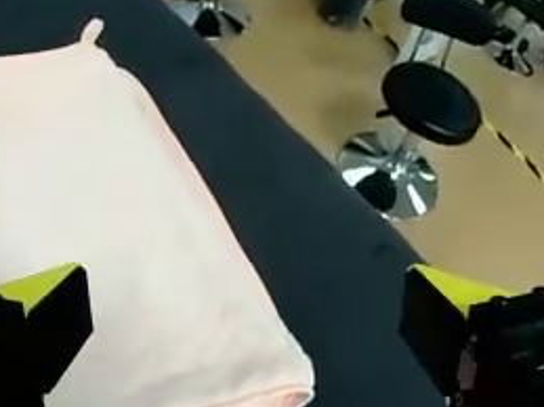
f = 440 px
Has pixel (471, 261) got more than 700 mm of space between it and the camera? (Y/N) Y
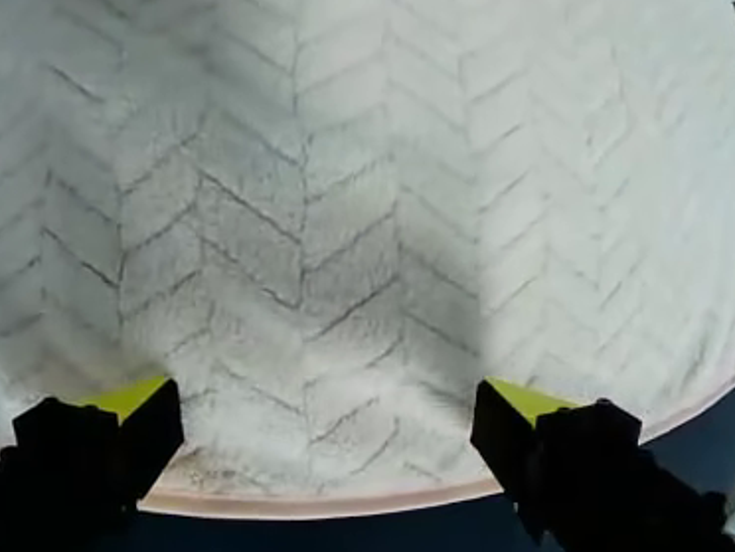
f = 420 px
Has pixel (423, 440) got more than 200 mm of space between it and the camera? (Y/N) N
